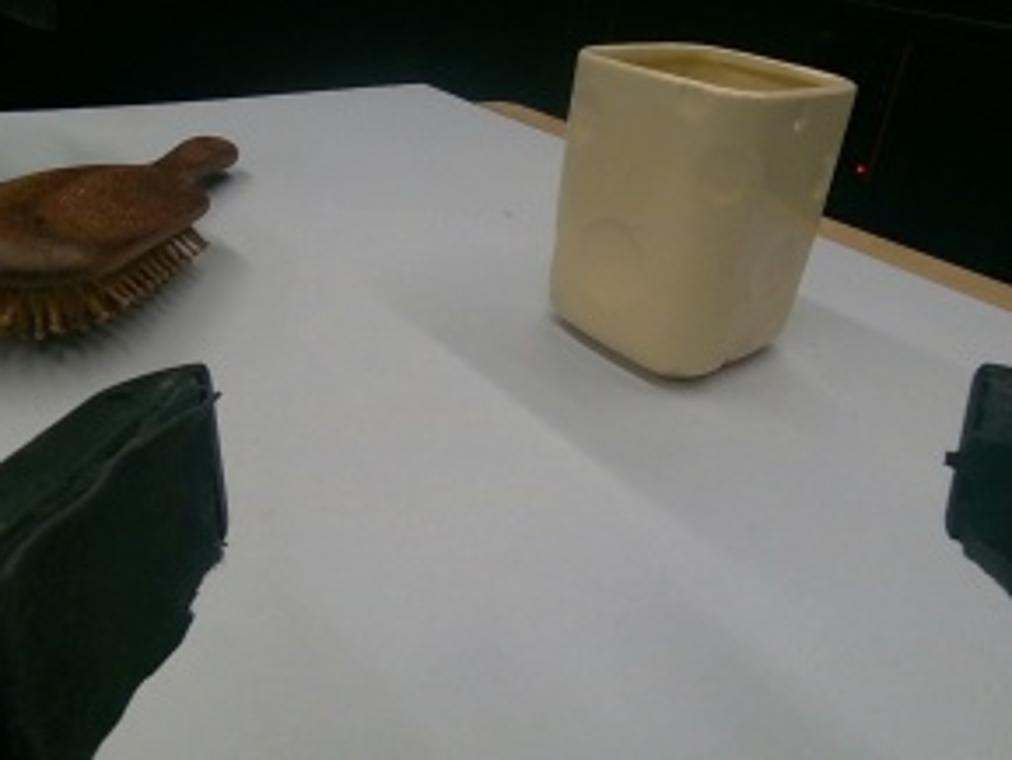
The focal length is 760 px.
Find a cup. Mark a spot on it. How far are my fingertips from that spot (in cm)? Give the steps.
Where the fingertips would meet: at (580, 383), depth ≈ 11.2 cm
Cup: at (698, 211), depth ≈ 25.1 cm
Ahead = object depth - fingertip depth = 25.1 - 11.2 = 13.9 cm
Right of the fingertips ≈ 5.0 cm
Down from the fingertips ≈ -4.9 cm
Total distance = √(ahead² + right² + down²) = √(13.9² + 5.0² + (-4.9)²) = 15.6 cm
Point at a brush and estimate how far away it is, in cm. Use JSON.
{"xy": [43, 243], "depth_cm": 24.5}
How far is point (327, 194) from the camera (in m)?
0.439
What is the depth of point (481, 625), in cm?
18.7
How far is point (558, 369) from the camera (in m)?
0.295
